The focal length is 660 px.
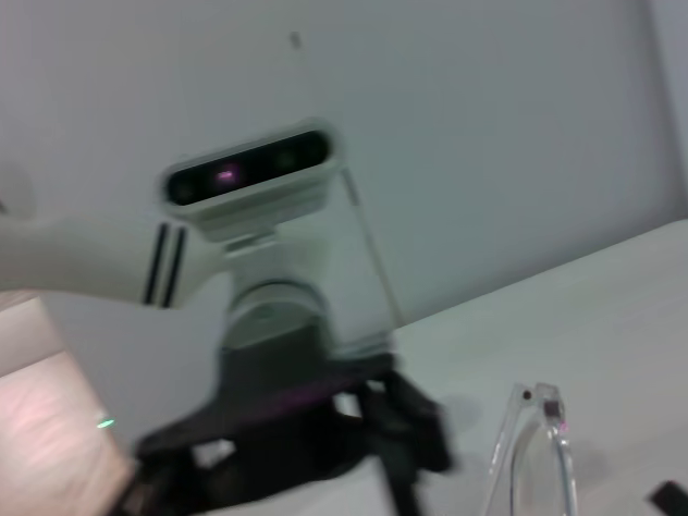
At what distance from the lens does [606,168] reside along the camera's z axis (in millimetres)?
749

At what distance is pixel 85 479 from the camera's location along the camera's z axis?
220.3 centimetres

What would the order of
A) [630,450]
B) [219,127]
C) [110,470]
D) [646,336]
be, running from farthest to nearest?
[110,470] → [219,127] → [646,336] → [630,450]

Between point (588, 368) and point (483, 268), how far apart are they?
0.219 m

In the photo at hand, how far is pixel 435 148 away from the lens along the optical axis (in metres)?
0.725

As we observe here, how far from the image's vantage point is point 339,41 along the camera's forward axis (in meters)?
0.678

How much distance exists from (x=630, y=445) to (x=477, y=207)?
0.336m

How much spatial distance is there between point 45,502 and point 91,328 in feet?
5.654

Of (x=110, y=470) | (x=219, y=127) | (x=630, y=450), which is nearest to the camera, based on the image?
(x=630, y=450)

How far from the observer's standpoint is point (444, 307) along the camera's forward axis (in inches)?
31.15

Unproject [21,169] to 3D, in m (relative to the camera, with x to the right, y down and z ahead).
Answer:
(-0.336, -0.092, 0.697)

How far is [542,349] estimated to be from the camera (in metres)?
0.634

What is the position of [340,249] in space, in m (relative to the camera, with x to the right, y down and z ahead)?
(-0.004, -0.009, 0.754)

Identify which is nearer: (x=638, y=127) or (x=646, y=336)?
(x=646, y=336)

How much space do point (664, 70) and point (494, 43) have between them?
0.185 metres

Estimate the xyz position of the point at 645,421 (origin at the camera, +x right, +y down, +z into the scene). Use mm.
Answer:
(228, 124, 502)

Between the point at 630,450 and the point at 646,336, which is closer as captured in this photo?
the point at 630,450

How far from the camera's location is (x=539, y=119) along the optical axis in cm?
72.4

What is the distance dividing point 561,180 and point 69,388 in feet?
9.173

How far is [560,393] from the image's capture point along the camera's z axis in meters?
0.567

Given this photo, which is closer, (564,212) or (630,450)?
(630,450)

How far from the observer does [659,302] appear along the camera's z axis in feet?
2.069

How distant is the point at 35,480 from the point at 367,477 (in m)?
2.164
